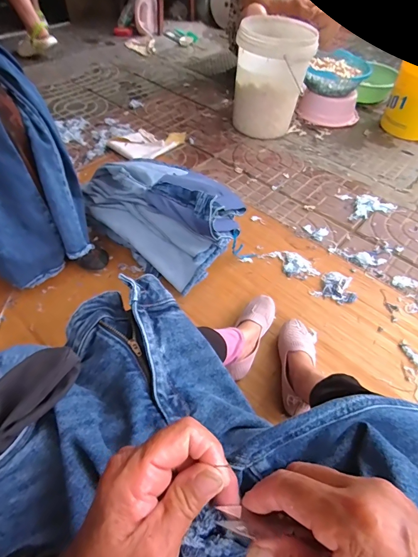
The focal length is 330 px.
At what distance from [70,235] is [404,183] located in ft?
4.225

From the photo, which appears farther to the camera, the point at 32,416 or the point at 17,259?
the point at 17,259

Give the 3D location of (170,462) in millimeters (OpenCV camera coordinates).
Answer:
(-21, 99, 176)

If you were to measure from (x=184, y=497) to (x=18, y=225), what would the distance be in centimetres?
82.7

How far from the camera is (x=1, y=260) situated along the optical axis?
0.821 metres

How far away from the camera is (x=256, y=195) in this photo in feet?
4.050

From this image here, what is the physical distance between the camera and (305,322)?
841 mm

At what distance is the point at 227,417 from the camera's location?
1.048 ft

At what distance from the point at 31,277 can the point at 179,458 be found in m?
0.857

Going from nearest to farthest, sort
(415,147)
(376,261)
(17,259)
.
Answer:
(17,259), (376,261), (415,147)

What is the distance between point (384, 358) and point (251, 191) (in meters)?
0.749

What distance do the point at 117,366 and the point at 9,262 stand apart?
664 mm

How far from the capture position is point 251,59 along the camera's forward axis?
4.388 ft

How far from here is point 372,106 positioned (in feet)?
6.035

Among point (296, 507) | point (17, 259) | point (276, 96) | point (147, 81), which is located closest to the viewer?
point (296, 507)

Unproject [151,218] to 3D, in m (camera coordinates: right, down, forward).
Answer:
(-0.161, -0.169, 0.910)

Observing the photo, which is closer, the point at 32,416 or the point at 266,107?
the point at 32,416

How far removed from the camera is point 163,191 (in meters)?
0.882

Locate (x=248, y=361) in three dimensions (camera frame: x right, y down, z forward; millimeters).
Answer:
(89, 187, 731)

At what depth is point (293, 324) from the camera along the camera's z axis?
788mm

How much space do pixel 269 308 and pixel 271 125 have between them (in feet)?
3.452

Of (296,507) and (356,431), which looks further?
(356,431)

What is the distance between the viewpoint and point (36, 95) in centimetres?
77.4
